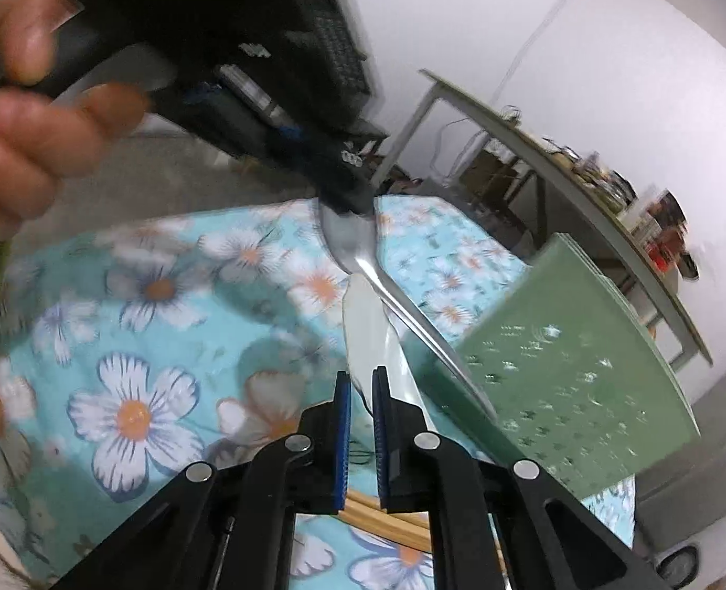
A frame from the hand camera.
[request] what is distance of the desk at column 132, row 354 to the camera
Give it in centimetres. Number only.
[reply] 12.9
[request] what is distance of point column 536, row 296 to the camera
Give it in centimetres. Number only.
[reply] 18.5
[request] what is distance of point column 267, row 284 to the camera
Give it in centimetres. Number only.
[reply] 21.2
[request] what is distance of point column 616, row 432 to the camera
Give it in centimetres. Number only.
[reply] 17.0
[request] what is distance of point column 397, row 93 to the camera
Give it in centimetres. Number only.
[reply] 147.4
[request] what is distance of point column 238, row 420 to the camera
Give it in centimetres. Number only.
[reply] 14.2
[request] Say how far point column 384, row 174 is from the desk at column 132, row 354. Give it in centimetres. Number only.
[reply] 110.8
